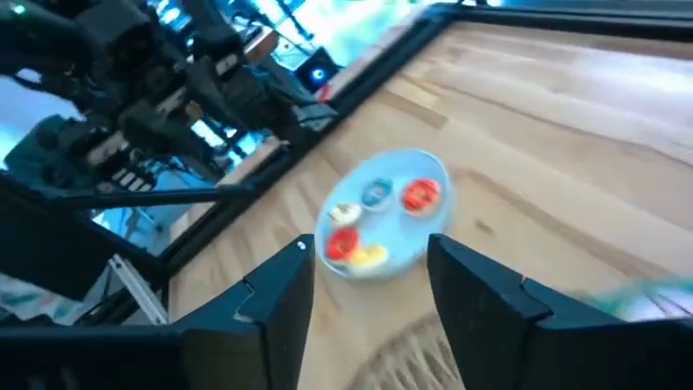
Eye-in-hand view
* **d(the light-blue plate near (x=384, y=211), the point at (x=109, y=354)):** 16 in
* **d(the point at (x=369, y=91), the point at (x=690, y=224)):** 19 in
* **d(the point at (x=482, y=101), the point at (x=614, y=206)):** 9 in
* **d(the point at (x=123, y=76), the point at (x=100, y=225)):** 15 in
